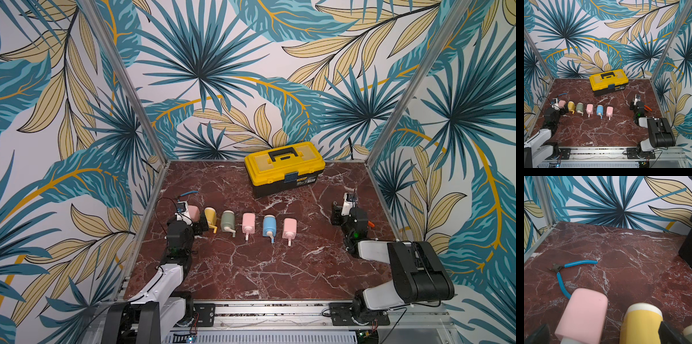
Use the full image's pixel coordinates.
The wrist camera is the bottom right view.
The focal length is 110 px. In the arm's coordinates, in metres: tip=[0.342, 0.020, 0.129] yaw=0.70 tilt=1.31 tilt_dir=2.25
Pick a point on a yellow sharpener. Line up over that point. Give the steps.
Yellow sharpener: at (640, 333)
Where the gripper would land: (600, 343)
Gap right in the image ≈ 0.044 m
Gap up in the image ≈ 0.007 m
Image right, in the arm's axes = (cos(yaw), sin(yaw)) = (cos(0.70), sin(0.70)) = (0.765, 0.644)
Image up, in the arm's axes = (-sin(yaw), cos(yaw)) = (-0.644, 0.765)
Move = gap right × image right + gap up × image up = 0.044 × (0.765, 0.644) + 0.007 × (-0.644, 0.765) = (0.029, 0.034) m
Goal = tip + move = (0.342, 0.020) + (0.029, 0.034) = (0.371, 0.054) m
Distance to move = √(0.029² + 0.034²) = 0.045 m
Lined up already (within 0.02 m)? 0.045 ≥ 0.02, so no
